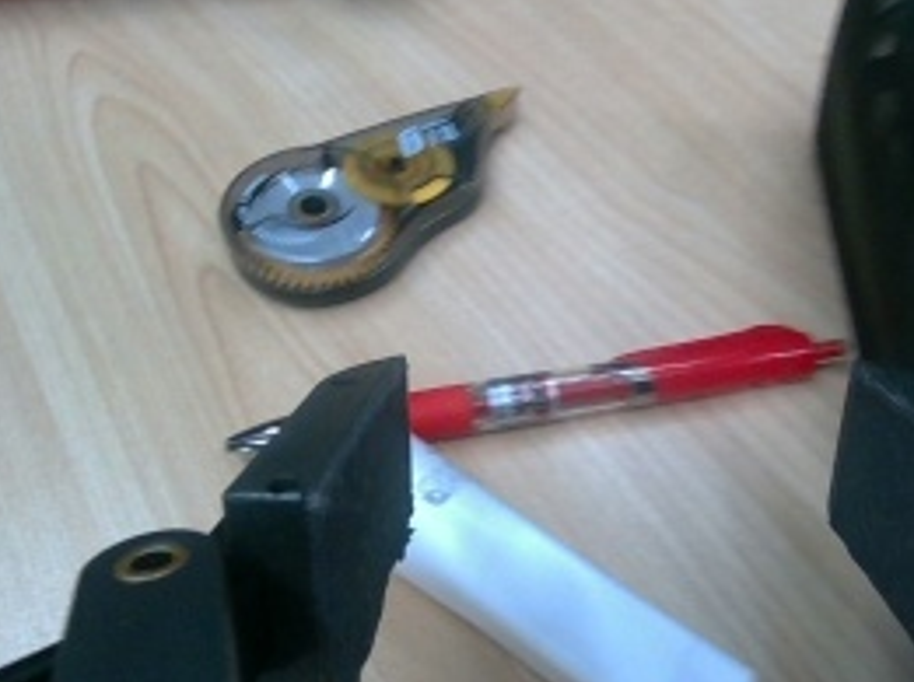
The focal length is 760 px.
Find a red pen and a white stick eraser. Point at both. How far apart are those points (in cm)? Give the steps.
Red pen: pixel (758, 354), depth: about 18.7 cm
White stick eraser: pixel (646, 673), depth: about 13.3 cm
Difference across the image: about 6.7 cm
Depth difference = 18.7 - 13.3 = 5.4 cm
Total distance = sqrt(difference across the image^2 + depth difference^2) = sqrt(6.7^2 + 5.4^2) = 8.6 cm
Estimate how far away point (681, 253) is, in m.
0.22
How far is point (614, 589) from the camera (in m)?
0.14
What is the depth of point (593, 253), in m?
0.21
